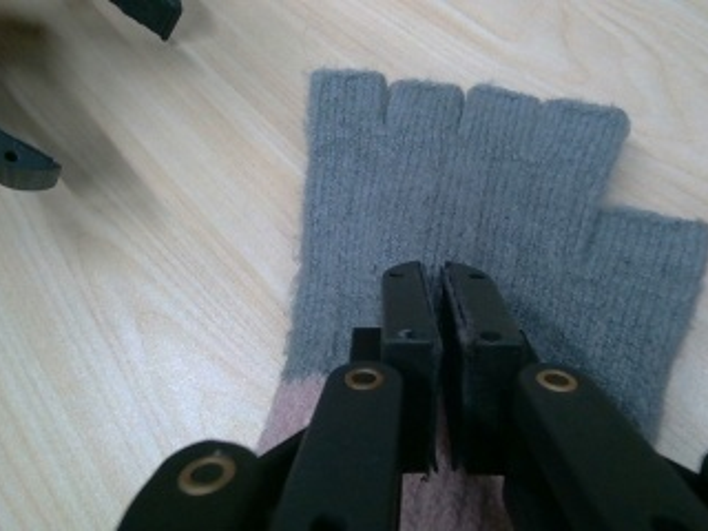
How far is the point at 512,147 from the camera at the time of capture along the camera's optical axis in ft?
0.423

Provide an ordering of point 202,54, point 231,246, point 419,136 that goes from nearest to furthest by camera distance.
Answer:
point 419,136, point 231,246, point 202,54

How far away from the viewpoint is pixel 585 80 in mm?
161

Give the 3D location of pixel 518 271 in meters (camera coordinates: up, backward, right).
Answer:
(-0.001, -0.117, 0.041)

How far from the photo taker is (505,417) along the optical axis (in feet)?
0.237

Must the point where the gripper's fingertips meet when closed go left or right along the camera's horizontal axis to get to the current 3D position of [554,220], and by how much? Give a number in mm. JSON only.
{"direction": "right", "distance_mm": 34}

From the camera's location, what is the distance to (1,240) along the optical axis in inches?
7.38

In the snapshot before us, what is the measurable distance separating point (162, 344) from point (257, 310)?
33mm

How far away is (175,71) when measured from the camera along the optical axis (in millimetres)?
200

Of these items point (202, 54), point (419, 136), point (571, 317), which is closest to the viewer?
point (571, 317)

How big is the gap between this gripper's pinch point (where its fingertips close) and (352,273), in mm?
21

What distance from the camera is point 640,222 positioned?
0.375 ft

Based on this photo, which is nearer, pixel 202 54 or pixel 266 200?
pixel 266 200

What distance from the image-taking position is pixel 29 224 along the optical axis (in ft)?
0.614

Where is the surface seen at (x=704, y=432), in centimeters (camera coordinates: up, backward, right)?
(-4.3, -11.8, 9.1)

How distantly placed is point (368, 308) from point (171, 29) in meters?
0.152

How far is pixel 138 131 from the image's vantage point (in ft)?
0.631

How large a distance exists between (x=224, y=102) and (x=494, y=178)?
115 mm

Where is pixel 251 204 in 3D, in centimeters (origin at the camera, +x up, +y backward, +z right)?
(2.1, -17.0, -3.5)

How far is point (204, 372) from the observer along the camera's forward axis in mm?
152

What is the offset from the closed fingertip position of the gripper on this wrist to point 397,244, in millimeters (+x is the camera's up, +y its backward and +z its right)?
(12, -12, -5)

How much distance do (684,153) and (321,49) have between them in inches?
5.27

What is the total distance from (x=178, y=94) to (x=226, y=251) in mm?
75

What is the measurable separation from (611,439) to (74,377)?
16.1cm

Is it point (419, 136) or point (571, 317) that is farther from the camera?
point (419, 136)

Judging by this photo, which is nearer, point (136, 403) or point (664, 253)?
point (664, 253)

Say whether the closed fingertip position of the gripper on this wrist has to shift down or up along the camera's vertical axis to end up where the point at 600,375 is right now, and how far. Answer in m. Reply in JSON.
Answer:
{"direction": "down", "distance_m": 0.017}
